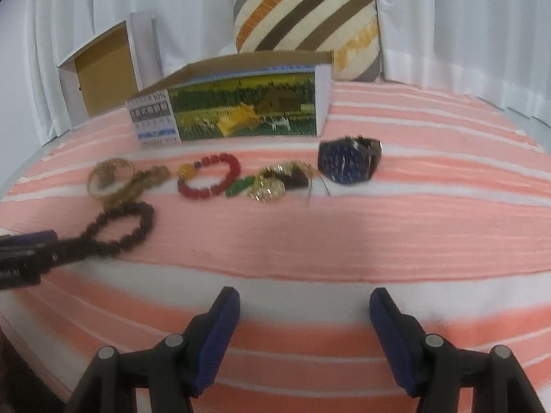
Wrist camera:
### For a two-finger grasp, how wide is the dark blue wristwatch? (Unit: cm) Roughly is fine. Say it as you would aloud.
five centimetres

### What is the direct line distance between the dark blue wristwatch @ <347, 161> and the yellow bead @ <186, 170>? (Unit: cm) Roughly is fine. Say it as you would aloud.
fifteen centimetres

